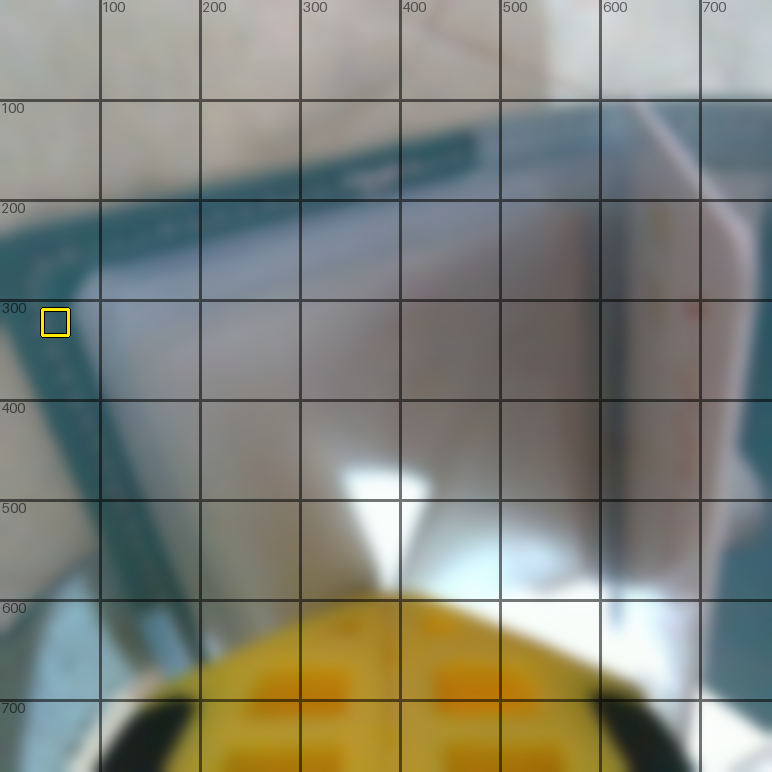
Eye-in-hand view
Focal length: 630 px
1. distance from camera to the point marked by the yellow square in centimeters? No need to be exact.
7 centimeters
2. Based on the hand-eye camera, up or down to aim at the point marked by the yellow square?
Up
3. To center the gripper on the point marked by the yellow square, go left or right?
Left
